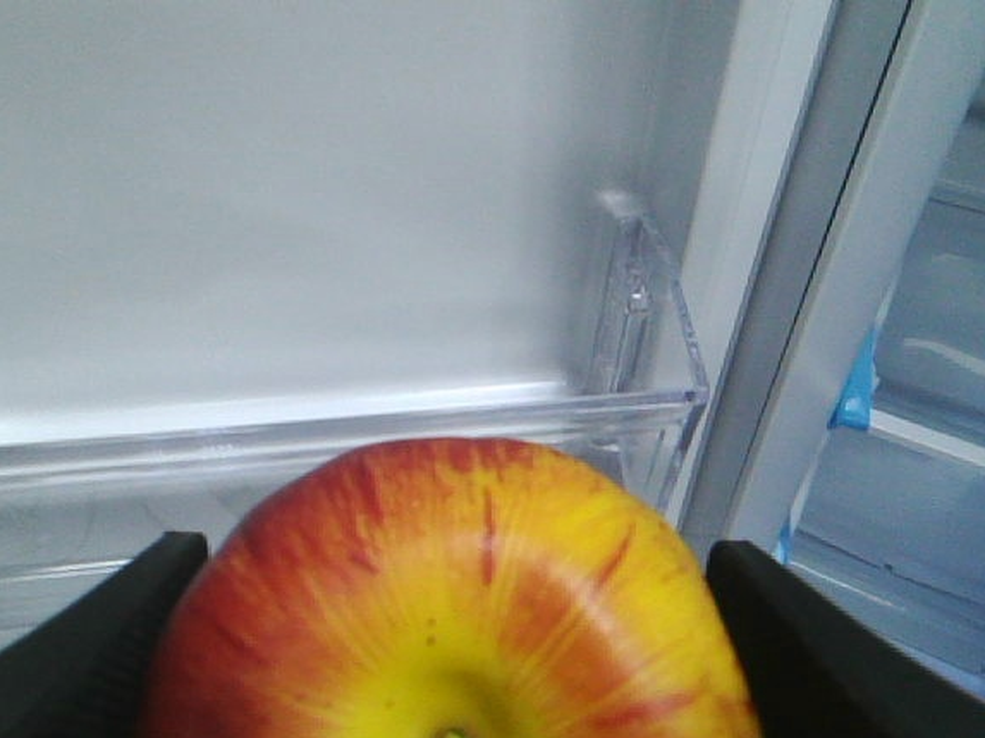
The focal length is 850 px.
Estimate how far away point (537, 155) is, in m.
0.266
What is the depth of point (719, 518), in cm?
45.7
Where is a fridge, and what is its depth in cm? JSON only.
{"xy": [236, 241], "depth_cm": 28.0}
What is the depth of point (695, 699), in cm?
8.8
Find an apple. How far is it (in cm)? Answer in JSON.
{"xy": [447, 632], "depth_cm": 8.4}
